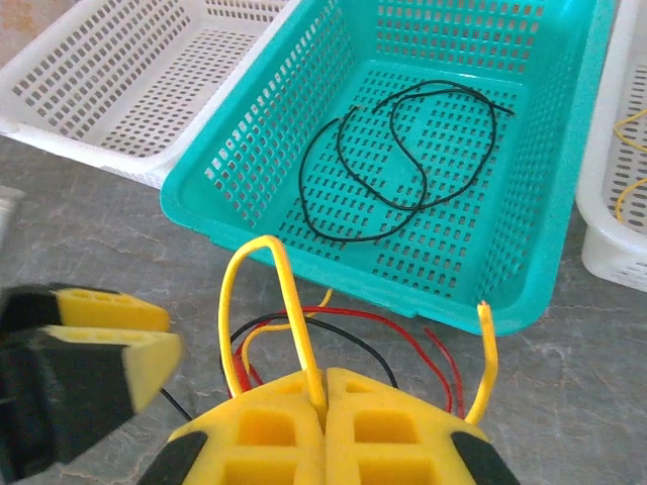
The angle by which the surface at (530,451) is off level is 0°.
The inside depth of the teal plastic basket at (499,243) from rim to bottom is 10.5 centimetres.
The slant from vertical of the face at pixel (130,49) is 13°.
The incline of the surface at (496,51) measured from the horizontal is 81°.
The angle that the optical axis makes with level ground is 60°.
